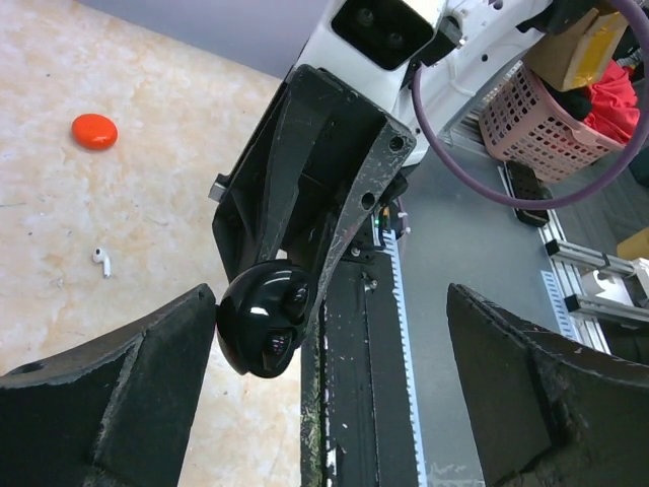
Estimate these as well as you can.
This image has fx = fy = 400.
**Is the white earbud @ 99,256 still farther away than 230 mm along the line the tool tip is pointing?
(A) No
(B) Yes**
A

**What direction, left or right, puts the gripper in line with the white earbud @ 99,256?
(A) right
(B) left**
B

